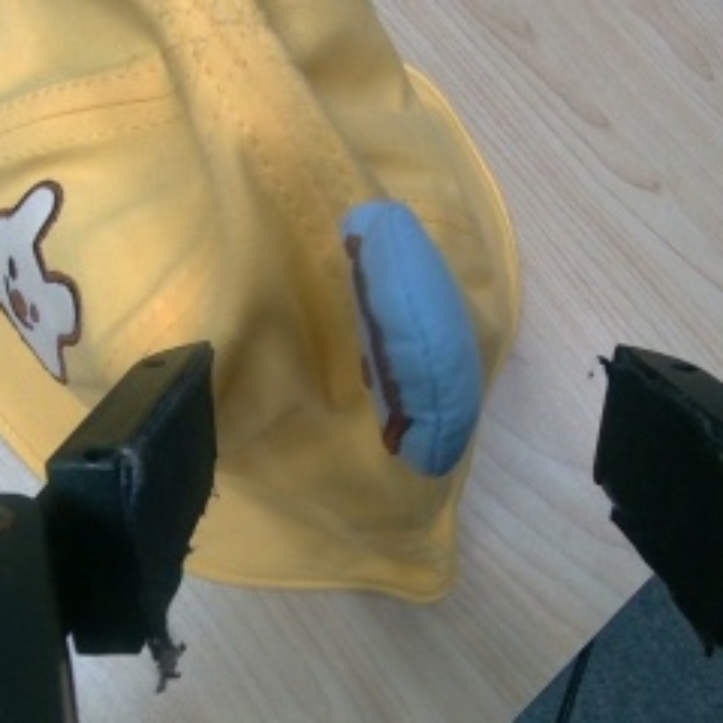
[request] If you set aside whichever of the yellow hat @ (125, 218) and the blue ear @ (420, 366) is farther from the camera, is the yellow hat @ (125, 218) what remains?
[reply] no
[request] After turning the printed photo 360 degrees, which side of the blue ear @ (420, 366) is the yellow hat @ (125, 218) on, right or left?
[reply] left
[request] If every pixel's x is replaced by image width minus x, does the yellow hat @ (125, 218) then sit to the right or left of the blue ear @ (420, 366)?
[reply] right
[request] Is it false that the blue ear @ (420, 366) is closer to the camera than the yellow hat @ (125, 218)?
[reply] no
